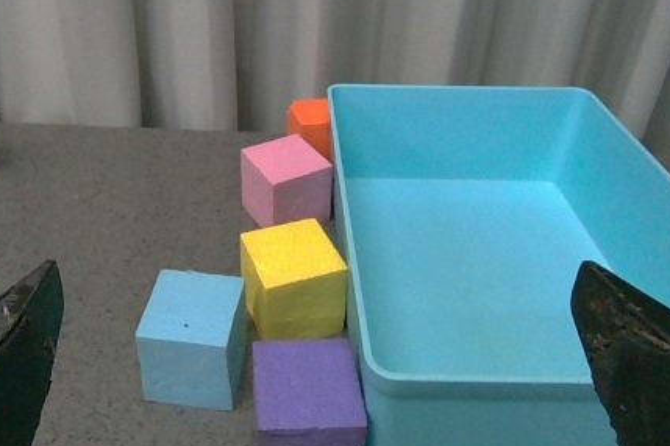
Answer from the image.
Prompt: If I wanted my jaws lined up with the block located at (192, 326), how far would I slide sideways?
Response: Left by 1.8 in

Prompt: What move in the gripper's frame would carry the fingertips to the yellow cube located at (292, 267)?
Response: Right by 0.7 in, down by 8.6 in, forward by 9.7 in

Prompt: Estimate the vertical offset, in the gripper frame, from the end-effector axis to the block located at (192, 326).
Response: Down by 8.8 in

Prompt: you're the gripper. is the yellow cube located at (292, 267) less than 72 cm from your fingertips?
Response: Yes

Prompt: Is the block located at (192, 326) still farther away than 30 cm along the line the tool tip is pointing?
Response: No

